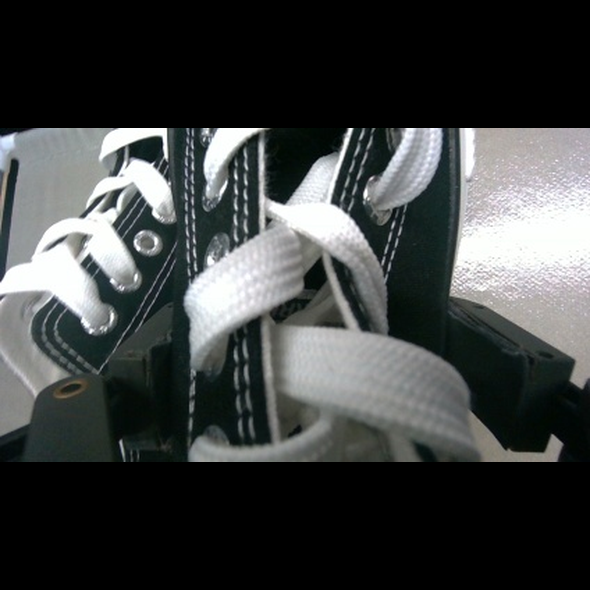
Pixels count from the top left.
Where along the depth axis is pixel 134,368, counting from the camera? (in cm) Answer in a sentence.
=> The z-distance from the camera to pixel 134,368 is 6.1 cm.
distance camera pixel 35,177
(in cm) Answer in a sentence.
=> The camera is separated from pixel 35,177 by 27.9 cm.
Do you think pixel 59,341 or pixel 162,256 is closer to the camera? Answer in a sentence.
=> Comparing pixel 59,341 with pixel 162,256, the nearer to the camera is pixel 59,341.
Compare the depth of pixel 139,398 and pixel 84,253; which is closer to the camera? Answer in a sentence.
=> Weighing pixel 139,398 against pixel 84,253 for camera distance, the nearer is pixel 139,398.
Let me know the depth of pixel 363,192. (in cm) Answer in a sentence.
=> The distance from the camera to pixel 363,192 comes out to 6.7 cm.
